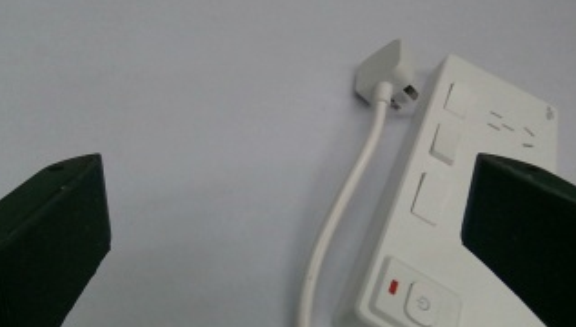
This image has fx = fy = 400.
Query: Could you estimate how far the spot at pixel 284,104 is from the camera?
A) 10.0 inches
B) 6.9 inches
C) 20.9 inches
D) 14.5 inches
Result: A)
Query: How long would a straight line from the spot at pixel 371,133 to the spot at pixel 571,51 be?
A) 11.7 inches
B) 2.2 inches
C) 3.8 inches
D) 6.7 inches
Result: A)
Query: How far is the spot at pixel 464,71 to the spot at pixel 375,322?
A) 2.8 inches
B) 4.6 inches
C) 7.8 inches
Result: C)
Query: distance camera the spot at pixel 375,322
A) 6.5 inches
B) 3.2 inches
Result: A)
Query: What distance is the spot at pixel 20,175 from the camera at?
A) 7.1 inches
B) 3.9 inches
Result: A)
